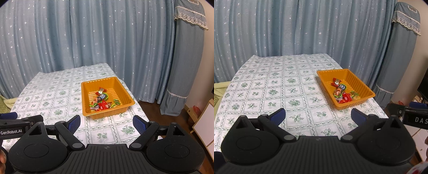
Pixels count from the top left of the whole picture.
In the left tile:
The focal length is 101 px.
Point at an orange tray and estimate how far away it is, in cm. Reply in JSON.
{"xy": [85, 107], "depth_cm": 40.8}
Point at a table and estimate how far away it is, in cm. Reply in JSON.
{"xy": [53, 101], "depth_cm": 54.0}
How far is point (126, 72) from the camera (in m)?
1.203
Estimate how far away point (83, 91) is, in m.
0.502
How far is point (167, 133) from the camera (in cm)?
6.5
